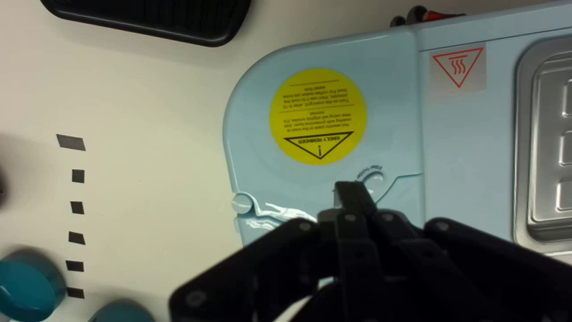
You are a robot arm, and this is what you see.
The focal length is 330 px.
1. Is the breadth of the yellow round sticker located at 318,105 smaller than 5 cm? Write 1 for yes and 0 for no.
0
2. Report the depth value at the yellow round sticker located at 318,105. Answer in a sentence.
I'd estimate 21.6 cm.
